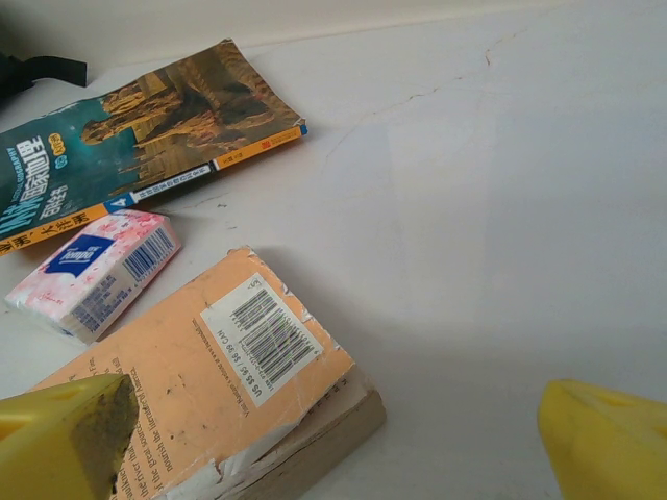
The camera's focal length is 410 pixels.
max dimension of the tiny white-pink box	75 millimetres
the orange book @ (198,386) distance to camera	157 millimetres
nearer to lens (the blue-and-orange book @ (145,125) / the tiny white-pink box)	The tiny white-pink box
